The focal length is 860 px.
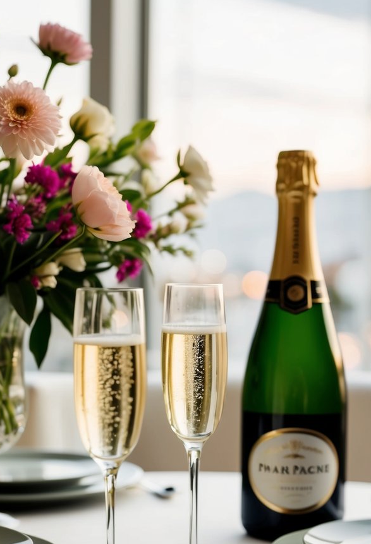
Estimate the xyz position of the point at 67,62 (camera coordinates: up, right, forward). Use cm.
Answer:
(26, -15, 109)

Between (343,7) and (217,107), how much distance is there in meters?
0.58

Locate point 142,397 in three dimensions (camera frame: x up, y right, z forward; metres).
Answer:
(-0.11, -0.04, 0.74)

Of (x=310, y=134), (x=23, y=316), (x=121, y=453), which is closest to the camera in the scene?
(x=121, y=453)

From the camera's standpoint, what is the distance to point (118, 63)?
3143mm

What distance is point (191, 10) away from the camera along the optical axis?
3.35 meters

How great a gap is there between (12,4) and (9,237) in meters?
2.48

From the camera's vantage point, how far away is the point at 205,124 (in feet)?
10.9

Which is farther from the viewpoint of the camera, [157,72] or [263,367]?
[157,72]

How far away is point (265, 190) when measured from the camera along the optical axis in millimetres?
3251

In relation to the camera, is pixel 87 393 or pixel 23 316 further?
pixel 23 316

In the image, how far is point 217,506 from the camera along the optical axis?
1.20 meters

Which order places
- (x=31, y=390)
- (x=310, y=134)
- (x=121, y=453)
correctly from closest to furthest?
(x=121, y=453)
(x=31, y=390)
(x=310, y=134)

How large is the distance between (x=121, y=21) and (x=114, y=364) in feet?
8.61

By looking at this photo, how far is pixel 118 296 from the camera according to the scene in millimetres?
720

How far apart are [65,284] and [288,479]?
0.37m

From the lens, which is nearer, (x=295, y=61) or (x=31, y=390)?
(x=31, y=390)

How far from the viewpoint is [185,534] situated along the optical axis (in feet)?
3.37

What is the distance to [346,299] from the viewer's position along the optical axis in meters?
3.11

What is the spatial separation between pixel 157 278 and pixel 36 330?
7.10ft

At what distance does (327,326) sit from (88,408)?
0.49m

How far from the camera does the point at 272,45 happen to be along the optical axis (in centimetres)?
323

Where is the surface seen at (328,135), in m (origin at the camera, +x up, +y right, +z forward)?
(0.49, 0.52, 3.14)
